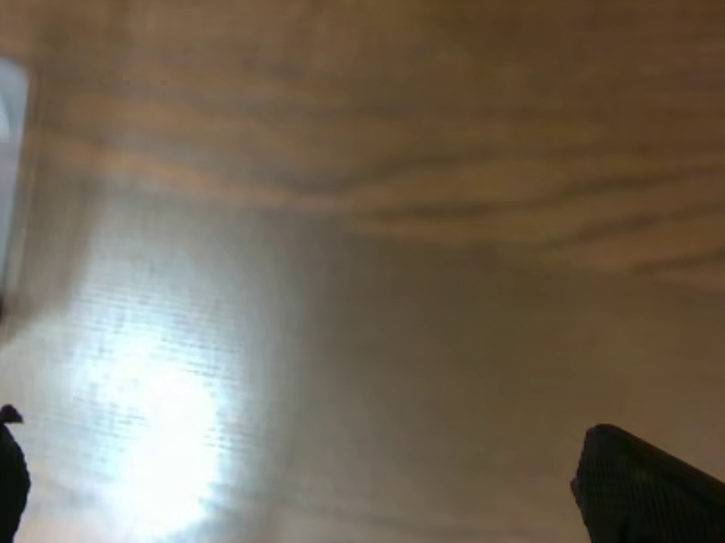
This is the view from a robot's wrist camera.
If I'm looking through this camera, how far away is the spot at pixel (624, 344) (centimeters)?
Roughly 30.6 cm
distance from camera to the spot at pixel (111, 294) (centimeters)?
Roughly 28.7 cm
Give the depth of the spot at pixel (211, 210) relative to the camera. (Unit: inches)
Roughly 11.0 in
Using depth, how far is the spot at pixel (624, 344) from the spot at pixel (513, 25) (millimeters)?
Roughly 165 mm
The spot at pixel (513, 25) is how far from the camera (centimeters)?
Roughly 26.4 cm
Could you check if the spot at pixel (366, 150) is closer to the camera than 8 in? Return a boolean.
False
